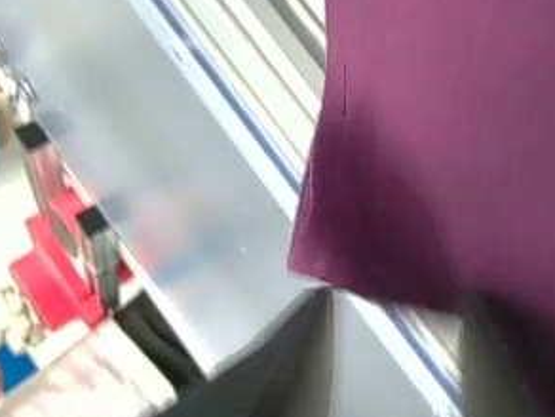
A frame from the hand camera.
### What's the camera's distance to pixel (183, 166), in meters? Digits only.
0.472

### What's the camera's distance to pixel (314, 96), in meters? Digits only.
0.281

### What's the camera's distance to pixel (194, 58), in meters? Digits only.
0.358

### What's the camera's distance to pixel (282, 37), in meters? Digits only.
0.281

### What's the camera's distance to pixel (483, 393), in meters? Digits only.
0.089

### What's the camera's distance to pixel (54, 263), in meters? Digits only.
1.018

